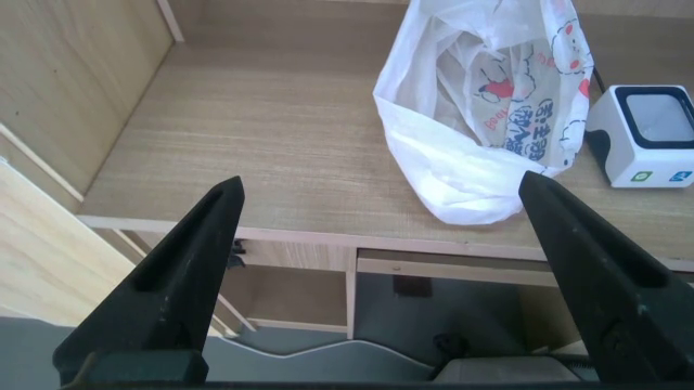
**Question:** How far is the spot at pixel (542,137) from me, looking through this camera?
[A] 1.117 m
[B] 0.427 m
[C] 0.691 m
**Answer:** B

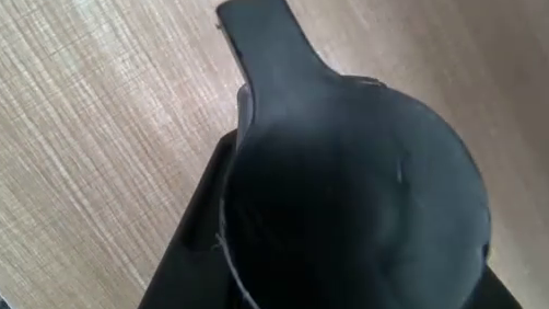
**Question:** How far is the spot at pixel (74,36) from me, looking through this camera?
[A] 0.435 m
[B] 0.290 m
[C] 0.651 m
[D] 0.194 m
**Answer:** D

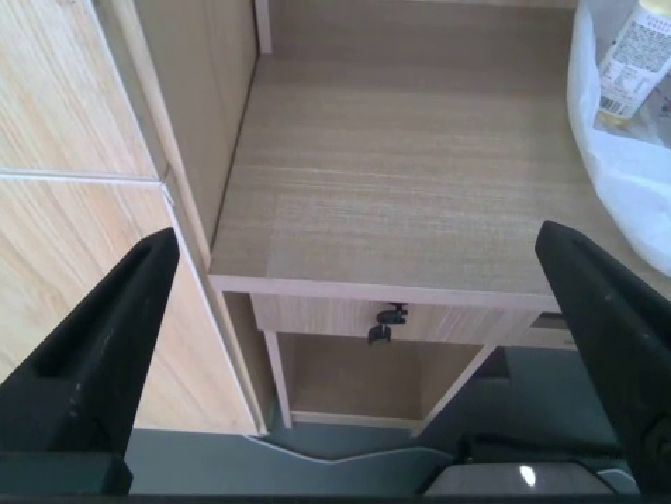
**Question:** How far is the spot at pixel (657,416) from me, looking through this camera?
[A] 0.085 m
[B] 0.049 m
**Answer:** A

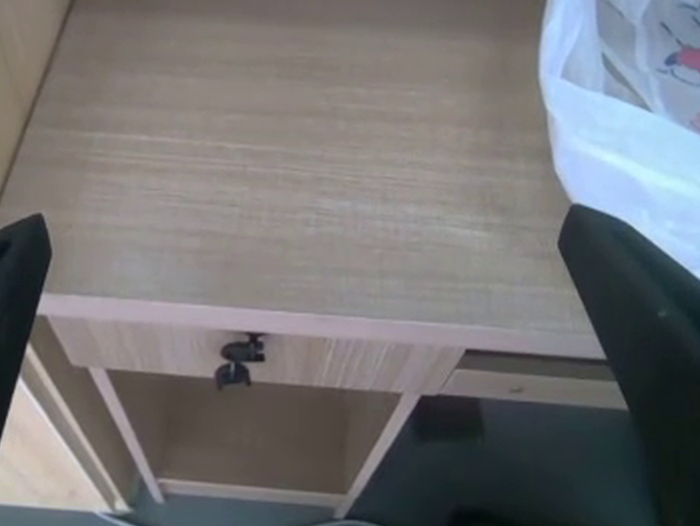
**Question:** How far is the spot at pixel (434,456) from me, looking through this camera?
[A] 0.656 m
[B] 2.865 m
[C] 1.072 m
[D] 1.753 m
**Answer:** C

